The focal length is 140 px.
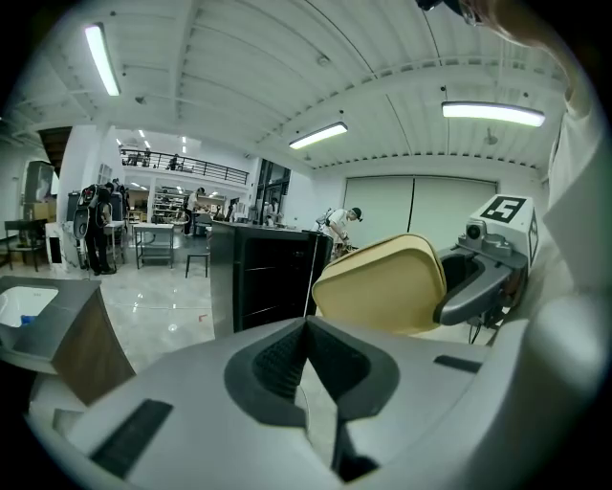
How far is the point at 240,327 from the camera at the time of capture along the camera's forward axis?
468mm

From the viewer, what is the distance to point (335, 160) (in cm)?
344.1

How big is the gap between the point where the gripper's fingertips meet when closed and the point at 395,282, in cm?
8.8

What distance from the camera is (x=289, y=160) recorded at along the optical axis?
3.586 m

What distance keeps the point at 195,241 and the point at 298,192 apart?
3.398m

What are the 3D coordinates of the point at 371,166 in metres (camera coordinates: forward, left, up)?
(3.048, -1.585, 1.881)

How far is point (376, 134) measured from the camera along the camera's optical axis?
207.6cm

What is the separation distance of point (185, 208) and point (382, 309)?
493.1cm

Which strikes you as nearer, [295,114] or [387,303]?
[387,303]

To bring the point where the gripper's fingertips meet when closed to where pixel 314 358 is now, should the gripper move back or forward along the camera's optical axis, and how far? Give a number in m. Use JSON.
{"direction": "back", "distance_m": 0.019}

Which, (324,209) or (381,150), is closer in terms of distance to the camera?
(381,150)

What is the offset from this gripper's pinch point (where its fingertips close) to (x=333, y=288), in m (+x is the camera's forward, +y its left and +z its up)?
(0.069, -0.028, -0.004)

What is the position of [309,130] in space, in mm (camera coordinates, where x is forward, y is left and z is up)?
(2288, -71, 2124)

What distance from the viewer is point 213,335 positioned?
108.2 centimetres

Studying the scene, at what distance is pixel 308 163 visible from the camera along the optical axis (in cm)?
380.7

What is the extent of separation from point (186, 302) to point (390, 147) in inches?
169.20

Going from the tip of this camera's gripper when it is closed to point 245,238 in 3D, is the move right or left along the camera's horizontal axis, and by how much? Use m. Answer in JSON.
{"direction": "left", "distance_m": 0.196}

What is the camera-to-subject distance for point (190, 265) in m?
2.453

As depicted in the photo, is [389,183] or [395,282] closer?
[395,282]

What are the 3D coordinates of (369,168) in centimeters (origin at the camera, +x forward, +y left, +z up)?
(309.2, -154.7, 182.2)

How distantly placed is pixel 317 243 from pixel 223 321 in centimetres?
55.4

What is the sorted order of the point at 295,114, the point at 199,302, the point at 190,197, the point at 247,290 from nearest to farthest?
the point at 247,290
the point at 199,302
the point at 295,114
the point at 190,197

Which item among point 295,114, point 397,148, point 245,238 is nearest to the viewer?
point 245,238

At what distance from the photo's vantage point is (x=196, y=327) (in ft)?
3.623

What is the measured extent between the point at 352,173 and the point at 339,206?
35.71 inches

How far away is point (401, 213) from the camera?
2831 millimetres

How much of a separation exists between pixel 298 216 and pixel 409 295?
14.992ft
